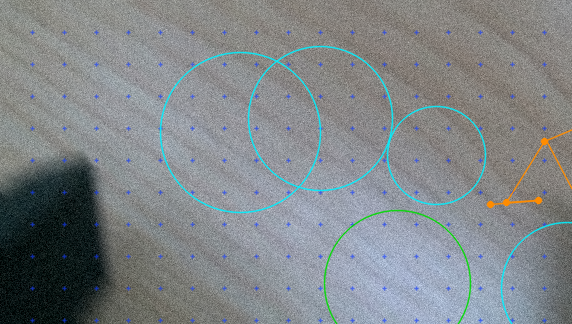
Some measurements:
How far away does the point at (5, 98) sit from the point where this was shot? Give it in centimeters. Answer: 11.6 cm
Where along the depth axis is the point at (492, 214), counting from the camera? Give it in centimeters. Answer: 10.0 cm
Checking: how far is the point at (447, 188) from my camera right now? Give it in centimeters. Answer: 10.3 cm
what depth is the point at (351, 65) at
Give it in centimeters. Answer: 11.6 cm
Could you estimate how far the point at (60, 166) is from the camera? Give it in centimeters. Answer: 8.1 cm
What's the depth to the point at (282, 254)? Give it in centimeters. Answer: 9.9 cm
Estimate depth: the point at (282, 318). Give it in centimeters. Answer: 9.4 cm
